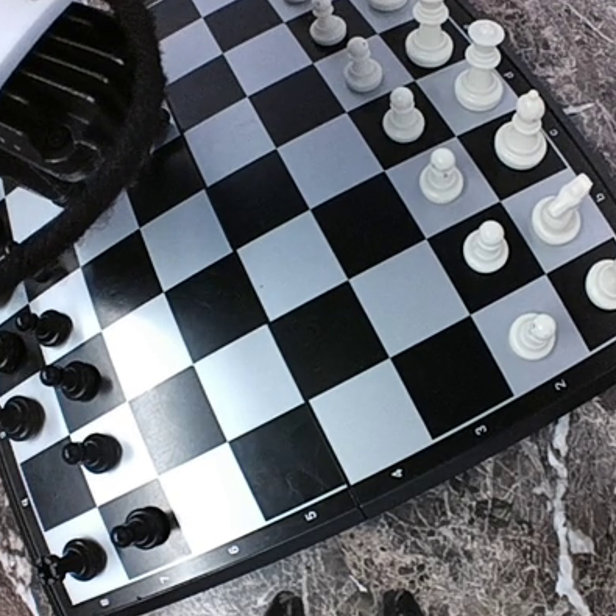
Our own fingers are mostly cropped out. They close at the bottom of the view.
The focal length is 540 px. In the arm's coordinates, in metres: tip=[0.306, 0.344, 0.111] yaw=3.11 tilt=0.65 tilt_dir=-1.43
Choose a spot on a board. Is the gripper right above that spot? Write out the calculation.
Board: pixel (289, 329)
Where the gripper would land: (376, 533)
Gap right in the image ≈ -0.029 m
Gap up in the image ≈ 0.073 m
Image right, in the arm's axes = (cos(yaw), sin(yaw)) = (cos(3.11), sin(3.11)) = (-1.000, 0.032)
Image up, in the arm's axes = (-sin(yaw), cos(yaw)) = (-0.032, -1.000)
Move = gap right · image right + gap up · image up = -0.029 · (-1.000, 0.032) + 0.073 · (-0.032, -1.000) = (0.027, -0.074) m
Target = tip + move = (0.306, 0.344) + (0.027, -0.074) = (0.333, 0.270) m
Distance to move = √(0.027² + (-0.074)²) = 0.079 m
Lined up (within 0.02 m)? 0.079 ≥ 0.02, so no
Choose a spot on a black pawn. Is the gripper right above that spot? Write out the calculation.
Black pawn: pixel (144, 529)
Where the gripper would land: (376, 533)
Gap right in the image ≈ -0.082 m
Gap up in the image ≈ 0.000 m
Image right, in the arm's axes = (cos(yaw), sin(yaw)) = (cos(3.11), sin(3.11)) = (-1.000, 0.032)
Image up, in the arm's axes = (-sin(yaw), cos(yaw)) = (-0.032, -1.000)
Move = gap right · image right + gap up · image up = -0.082 · (-1.000, 0.032) + 0.000 · (-0.032, -1.000) = (0.082, -0.003) m
Target = tip + move = (0.306, 0.344) + (0.082, -0.003) = (0.388, 0.341) m
Distance to move = √(0.082² + (-0.003)²) = 0.082 m
Lined up (within 0.02 m)? 0.082 ≥ 0.02, so no
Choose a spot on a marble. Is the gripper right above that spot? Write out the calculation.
Marble: pixel (569, 568)
Where the gripper would land: (376, 533)
Gap right in the image ≈ 0.074 m
Gap up in the image ≈ -0.017 m
Image right, in the arm's axes = (cos(yaw), sin(yaw)) = (cos(3.11), sin(3.11)) = (-1.000, 0.032)
Image up, in the arm's axes = (-sin(yaw), cos(yaw)) = (-0.032, -1.000)
Move = gap right · image right + gap up · image up = 0.074 · (-1.000, 0.032) + (-0.017) · (-0.032, -1.000) = (-0.073, 0.019) m
Target = tip + move = (0.306, 0.344) + (-0.073, 0.019) = (0.233, 0.363) m
Distance to move = √((-0.073)² + 0.019²) = 0.075 m
Lined up (within 0.02 m)? 0.075 ≥ 0.02, so no
